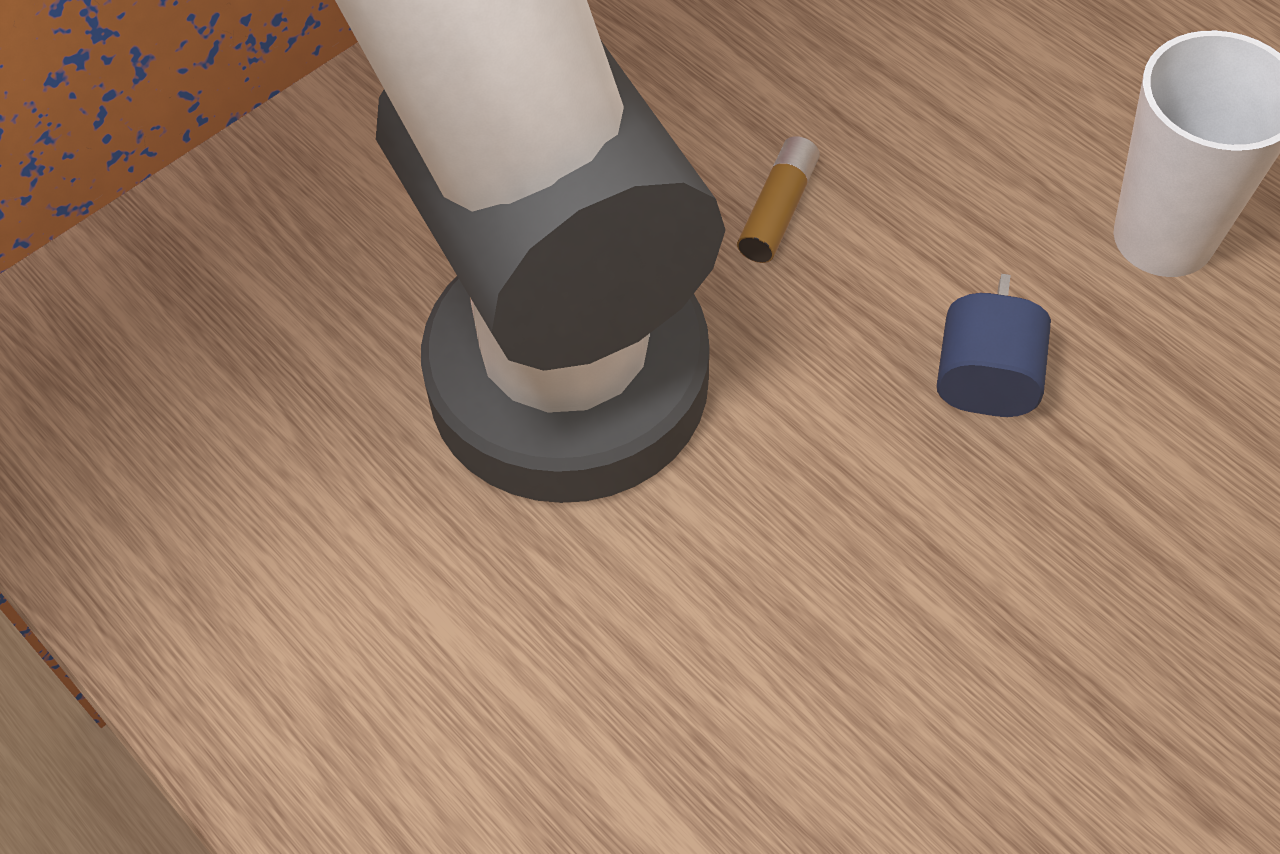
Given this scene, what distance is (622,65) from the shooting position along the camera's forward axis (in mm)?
832

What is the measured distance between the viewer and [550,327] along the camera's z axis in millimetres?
594

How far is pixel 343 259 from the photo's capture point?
772 millimetres

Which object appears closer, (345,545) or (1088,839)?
(1088,839)

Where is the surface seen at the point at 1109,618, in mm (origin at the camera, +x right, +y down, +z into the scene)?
(191, 78, 669)

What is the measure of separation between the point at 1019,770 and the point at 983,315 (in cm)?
19.2

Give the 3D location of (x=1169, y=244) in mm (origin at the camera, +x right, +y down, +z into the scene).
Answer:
(237, -82, 733)

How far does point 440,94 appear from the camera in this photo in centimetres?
50.7

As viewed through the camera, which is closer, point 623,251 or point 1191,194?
point 623,251

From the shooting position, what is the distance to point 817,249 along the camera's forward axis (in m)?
0.769

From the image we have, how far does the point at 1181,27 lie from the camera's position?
0.837 metres

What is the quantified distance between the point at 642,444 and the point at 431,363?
3.87 inches

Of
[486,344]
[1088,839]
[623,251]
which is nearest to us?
[623,251]

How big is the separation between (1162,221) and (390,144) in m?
0.341

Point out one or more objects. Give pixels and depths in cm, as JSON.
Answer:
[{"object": "battery", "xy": [778, 200], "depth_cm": 76.1}, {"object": "cup", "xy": [1186, 170], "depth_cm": 68.5}]

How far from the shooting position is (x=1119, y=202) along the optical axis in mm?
752

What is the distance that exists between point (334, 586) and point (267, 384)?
0.108m

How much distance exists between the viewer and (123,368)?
0.743 meters
